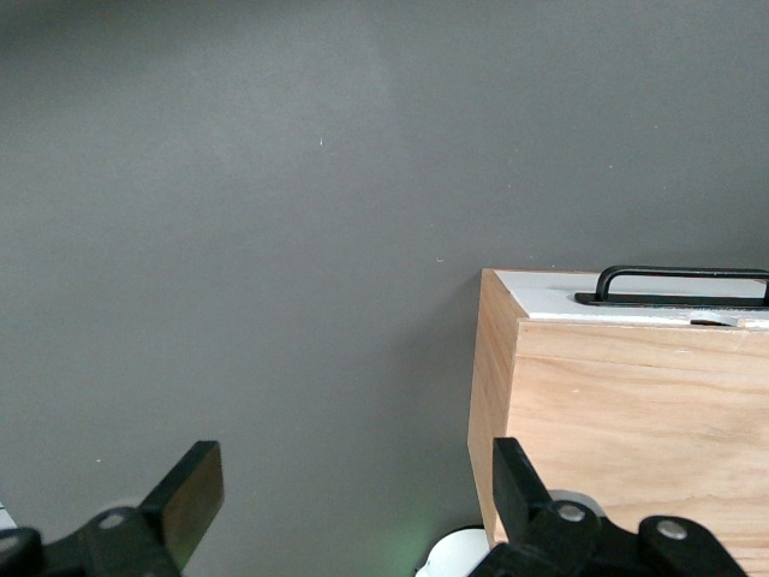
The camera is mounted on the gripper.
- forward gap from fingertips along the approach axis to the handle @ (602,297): 27 centimetres
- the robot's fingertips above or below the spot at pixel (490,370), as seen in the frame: below
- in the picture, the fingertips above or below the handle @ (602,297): below
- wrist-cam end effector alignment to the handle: right by 21 centimetres, up by 3 centimetres
